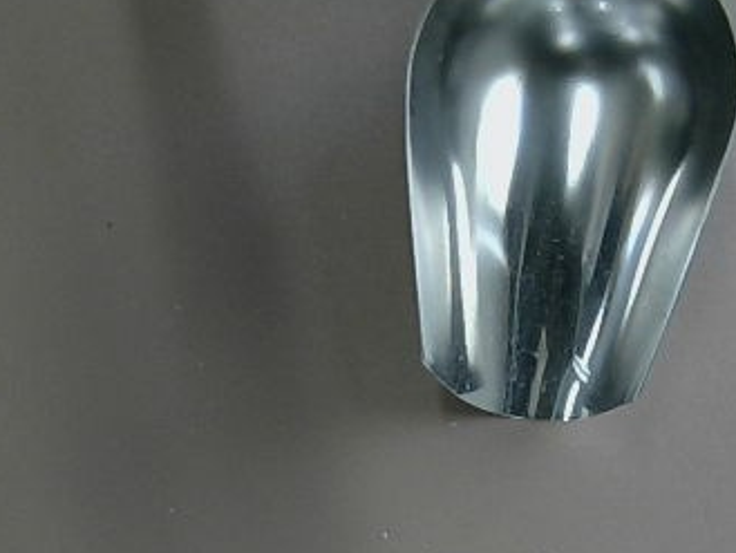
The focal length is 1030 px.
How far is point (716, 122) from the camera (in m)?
0.304
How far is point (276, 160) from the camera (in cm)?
34.3
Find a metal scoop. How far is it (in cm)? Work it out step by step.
Pixel: (571, 104)
Opposite edges: (408, 158), (721, 158)
Apparent span = 721 - 408 = 313 px
Real span: about 9.3 cm
Distance = focal length * real span / apparent span = 1030 * 9.3 / 313 = 30.6 cm
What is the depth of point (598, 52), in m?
0.311
